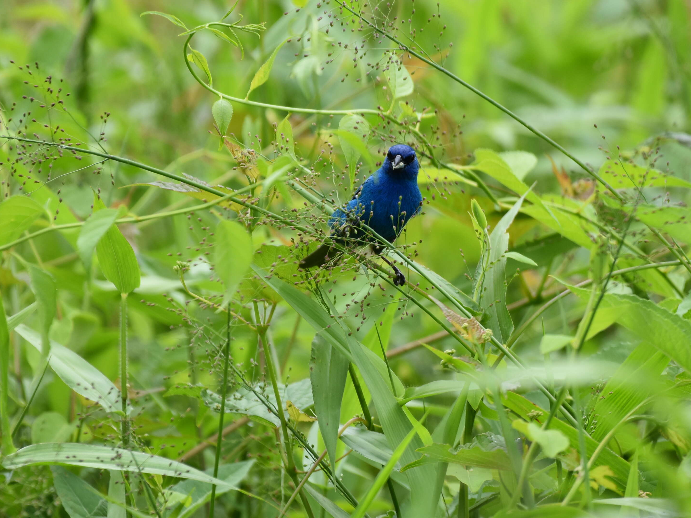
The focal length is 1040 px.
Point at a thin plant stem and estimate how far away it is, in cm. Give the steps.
Position in the image: (124, 368)
Edges: (124, 293), (125, 447)
Apparent span = sqrt((125 - 124)^2 + (447 - 293)^2) = 154 px
True span ≈ 9.5 cm
Distance = focal length * true span / apparent span = 1040 * 9.5 / 154 = 64.2 cm
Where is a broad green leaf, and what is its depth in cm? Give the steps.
Position in the image: (106, 461)
Edges: (4, 456), (231, 487)
Apparent span = sqrt((231 - 4)^2 + (487 - 456)^2) = 229 px
True span ≈ 14.0 cm
Distance = focal length * true span / apparent span = 1040 * 14.0 / 229 = 63.6 cm
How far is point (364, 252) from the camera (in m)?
0.65
